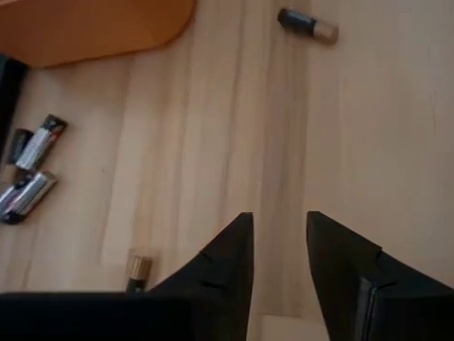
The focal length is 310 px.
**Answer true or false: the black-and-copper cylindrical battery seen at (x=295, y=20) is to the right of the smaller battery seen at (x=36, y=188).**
true

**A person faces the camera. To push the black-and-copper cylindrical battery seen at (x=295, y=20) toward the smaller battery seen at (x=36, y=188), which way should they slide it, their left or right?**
right

